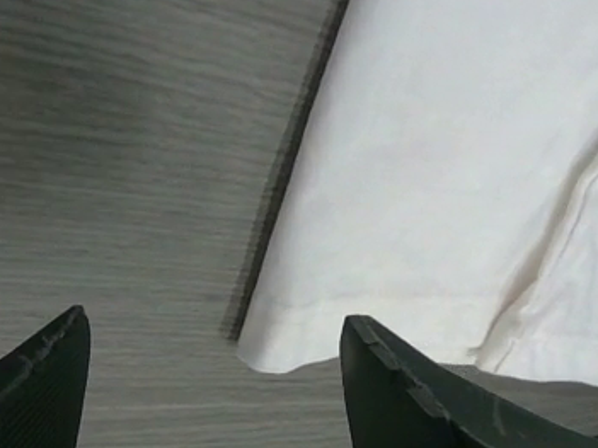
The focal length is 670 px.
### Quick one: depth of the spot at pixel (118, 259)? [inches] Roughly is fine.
8

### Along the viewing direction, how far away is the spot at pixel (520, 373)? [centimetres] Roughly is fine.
30

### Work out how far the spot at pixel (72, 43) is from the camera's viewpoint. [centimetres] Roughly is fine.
16

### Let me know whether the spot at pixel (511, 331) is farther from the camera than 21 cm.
Yes.

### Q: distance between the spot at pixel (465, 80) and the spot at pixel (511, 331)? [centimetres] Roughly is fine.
12

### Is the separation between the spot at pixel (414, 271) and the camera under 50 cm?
Yes.

